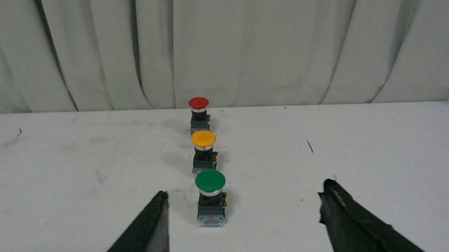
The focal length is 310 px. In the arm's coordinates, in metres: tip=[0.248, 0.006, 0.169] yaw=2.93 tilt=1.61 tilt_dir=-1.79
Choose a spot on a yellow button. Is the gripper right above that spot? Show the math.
Yellow button: pixel (203, 150)
Going straight down, the gripper lands: below the picture
Offset right in the picture ≈ -0.020 m
Offset up in the picture ≈ 0.325 m
Picture right, in the arm's axes = (cos(yaw), sin(yaw)) = (cos(2.93), sin(2.93)) = (-0.978, 0.210)
Picture up, in the arm's axes = (-sin(yaw), cos(yaw)) = (-0.210, -0.978)
Move = offset right × picture right + offset up × picture up = -0.020 × (-0.978, 0.210) + 0.325 × (-0.210, -0.978) = (-0.049, -0.322) m
Target = tip + move = (0.248, 0.006) + (-0.049, -0.322) = (0.199, -0.316) m
Distance to move = √((-0.049)² + (-0.322)²) = 0.326 m
Lined up (within 0.02 m)? 0.326 ≥ 0.02, so no
